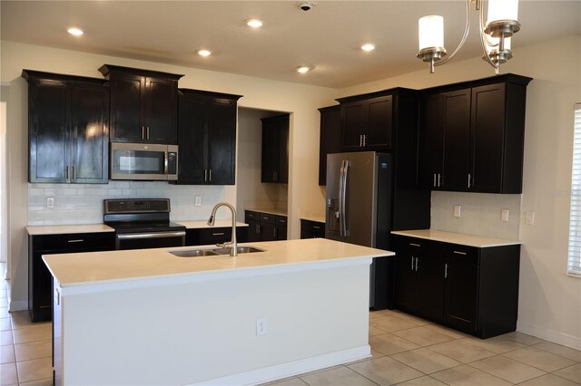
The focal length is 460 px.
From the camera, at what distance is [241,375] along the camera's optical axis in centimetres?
312

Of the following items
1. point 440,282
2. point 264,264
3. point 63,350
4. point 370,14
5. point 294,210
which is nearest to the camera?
point 63,350

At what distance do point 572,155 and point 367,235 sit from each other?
2.09m

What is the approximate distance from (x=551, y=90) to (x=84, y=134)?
14.9 ft

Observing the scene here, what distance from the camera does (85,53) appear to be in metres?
4.96

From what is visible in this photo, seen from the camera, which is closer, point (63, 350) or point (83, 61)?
point (63, 350)

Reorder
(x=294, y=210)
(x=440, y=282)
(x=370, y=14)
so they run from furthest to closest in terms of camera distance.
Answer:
(x=294, y=210), (x=440, y=282), (x=370, y=14)

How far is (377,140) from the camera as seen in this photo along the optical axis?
534 cm

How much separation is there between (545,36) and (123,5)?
3622mm

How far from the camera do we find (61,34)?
14.3ft

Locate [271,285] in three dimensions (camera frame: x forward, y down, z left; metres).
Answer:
(3.24, 0.66, 0.13)

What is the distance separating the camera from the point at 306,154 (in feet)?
21.8

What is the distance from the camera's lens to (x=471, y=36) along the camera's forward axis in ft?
13.7

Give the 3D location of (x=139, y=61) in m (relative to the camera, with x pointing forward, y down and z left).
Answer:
(5.25, -1.51, 1.72)

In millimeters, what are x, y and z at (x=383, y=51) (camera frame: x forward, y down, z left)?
(4699, -1450, -950)

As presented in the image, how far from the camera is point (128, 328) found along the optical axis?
107 inches

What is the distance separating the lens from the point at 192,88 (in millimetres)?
5609

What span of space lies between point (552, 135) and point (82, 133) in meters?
4.55

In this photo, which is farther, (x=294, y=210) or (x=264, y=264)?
(x=294, y=210)

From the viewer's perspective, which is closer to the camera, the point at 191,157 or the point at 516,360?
the point at 516,360

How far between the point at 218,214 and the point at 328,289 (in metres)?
2.70

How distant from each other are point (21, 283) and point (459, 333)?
443cm

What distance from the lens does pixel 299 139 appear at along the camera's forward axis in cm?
656
